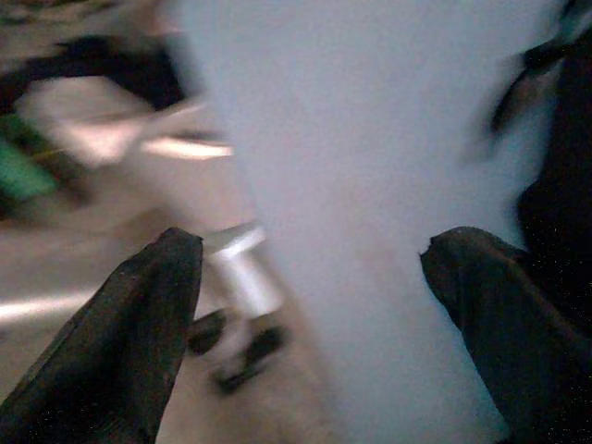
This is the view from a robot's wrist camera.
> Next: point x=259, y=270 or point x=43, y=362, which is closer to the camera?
point x=43, y=362
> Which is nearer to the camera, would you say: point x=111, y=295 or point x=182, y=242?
point x=111, y=295
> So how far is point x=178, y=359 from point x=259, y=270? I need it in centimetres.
roughly 74.1 centimetres
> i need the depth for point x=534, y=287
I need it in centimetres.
roughly 6.9 centimetres
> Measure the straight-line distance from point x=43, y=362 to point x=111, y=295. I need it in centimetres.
roughly 1.4 centimetres
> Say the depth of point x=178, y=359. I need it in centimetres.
roughly 8.0 centimetres
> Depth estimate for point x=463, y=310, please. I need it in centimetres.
roughly 8.5 centimetres
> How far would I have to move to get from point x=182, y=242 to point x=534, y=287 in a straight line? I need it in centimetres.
roughly 7.3 centimetres
